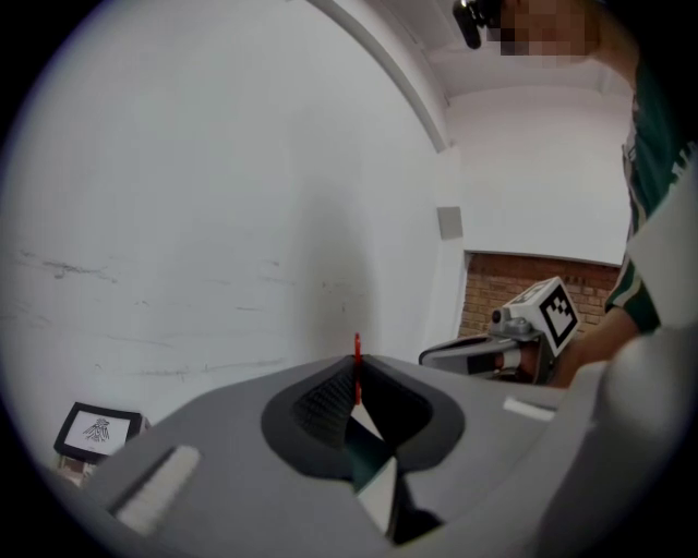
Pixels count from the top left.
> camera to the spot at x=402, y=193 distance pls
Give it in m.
0.603 metres.
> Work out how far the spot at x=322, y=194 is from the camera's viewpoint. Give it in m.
0.346 metres.
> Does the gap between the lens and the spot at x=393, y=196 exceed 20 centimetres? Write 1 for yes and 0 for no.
1
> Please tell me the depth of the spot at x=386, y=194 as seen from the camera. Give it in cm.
52.4 centimetres.
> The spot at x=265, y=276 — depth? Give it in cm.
27.8 centimetres.
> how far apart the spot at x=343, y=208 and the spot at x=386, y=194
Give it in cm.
22.3 centimetres.
